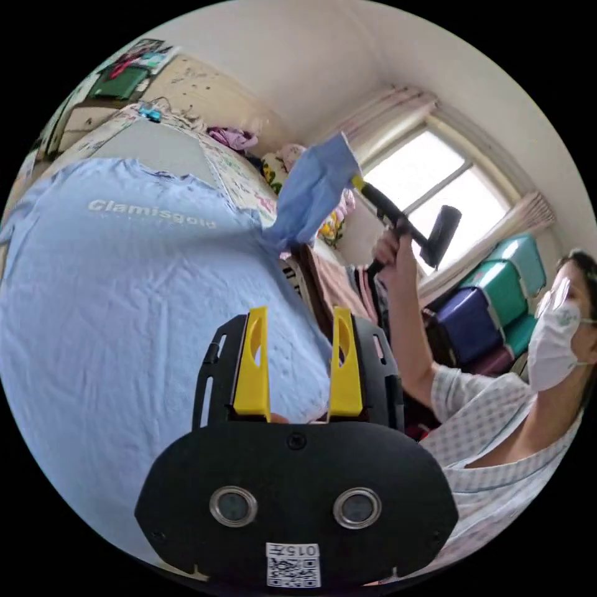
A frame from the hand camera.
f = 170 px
The spot at pixel x=244, y=413 has a depth from the camera of 6.0 centimeters.
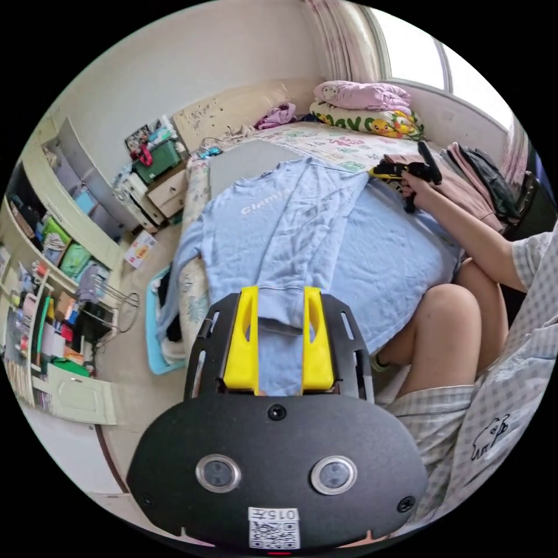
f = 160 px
The spot at pixel x=298, y=321 has a depth from the camera of 26.8 centimeters.
